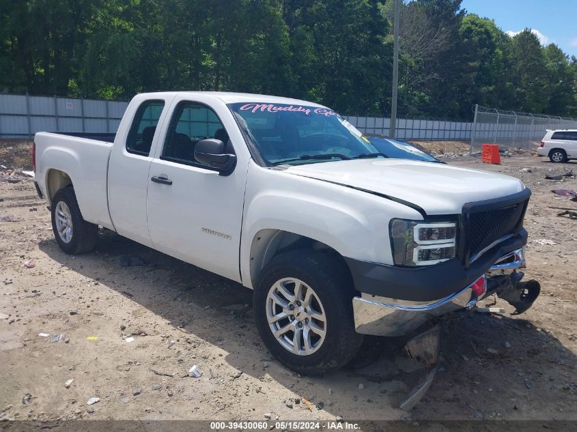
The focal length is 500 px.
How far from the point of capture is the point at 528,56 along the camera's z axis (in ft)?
238

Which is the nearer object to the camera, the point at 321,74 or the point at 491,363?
the point at 491,363

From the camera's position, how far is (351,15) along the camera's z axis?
39562 millimetres

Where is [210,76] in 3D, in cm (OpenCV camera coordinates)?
(-517, -925, 3316)

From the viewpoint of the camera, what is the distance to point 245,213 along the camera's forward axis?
3.83m

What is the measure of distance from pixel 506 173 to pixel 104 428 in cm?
1942

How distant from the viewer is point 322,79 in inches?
1603

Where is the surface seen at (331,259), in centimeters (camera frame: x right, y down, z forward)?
(30, 30, 344)

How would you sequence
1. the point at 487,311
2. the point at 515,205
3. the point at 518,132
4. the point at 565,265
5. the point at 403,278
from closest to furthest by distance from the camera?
the point at 403,278, the point at 515,205, the point at 487,311, the point at 565,265, the point at 518,132

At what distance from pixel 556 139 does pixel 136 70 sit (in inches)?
951

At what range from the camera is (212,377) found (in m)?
3.58

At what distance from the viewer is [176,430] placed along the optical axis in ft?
9.87

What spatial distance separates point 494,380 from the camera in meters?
3.64

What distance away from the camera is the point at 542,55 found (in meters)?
73.9

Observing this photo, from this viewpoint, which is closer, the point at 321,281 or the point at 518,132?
the point at 321,281

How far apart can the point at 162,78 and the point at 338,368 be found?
30.7 meters

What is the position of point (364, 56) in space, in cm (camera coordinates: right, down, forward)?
(630, -1317, 4112)

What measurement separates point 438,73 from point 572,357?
5593 cm

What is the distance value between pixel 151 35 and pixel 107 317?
93.3ft

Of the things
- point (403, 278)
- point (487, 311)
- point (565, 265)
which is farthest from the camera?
point (565, 265)

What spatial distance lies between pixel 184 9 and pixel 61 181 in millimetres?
25984

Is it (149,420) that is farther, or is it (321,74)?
(321,74)

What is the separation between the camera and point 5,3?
24.7 meters
